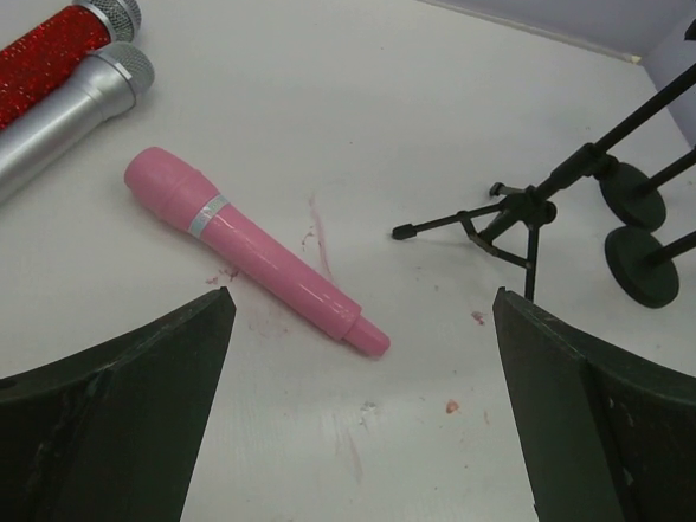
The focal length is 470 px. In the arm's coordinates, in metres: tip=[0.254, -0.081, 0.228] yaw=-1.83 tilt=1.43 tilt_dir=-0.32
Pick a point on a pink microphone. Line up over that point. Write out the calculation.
Pink microphone: pixel (253, 251)
Going straight down, the gripper lands at: (243, 420)
Gap right in the image ≈ -0.015 m (measured parallel to the ground, though from here the point appears right of the landing spot)
Gap up in the image ≈ 0.114 m
Image right, in the arm's axes = (cos(yaw), sin(yaw)) = (cos(-1.83), sin(-1.83)) = (-0.256, -0.967)
Image up, in the arm's axes = (-sin(yaw), cos(yaw)) = (0.967, -0.256)
Move = gap right × image right + gap up × image up = -0.015 × (-0.256, -0.967) + 0.114 × (0.967, -0.256) = (0.114, -0.015) m
New position = tip + move = (0.254, -0.081) + (0.114, -0.015) = (0.368, -0.096) m
Distance to move = √(0.114² + (-0.015)²) = 0.115 m
Already lined up (within 0.02 m)? 0.115 ≥ 0.02, so no
